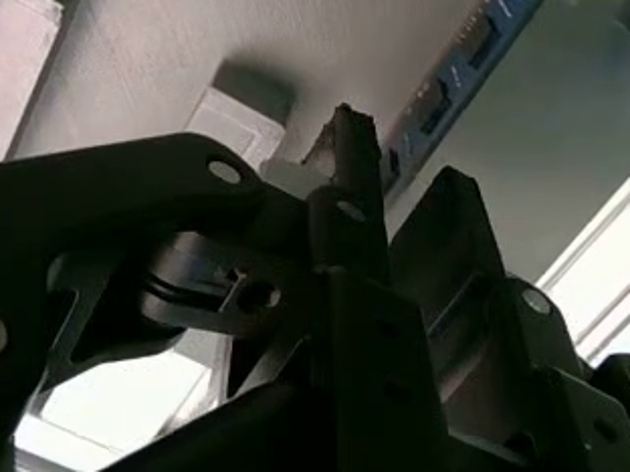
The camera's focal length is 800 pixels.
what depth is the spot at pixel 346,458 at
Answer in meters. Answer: 0.073 m
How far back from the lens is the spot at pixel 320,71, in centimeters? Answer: 16.6 cm
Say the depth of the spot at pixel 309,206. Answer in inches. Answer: 4.8 in
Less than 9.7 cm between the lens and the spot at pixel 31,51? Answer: no
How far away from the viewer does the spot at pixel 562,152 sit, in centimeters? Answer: 17.4 cm
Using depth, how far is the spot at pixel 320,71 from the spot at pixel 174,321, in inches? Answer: 2.9 in
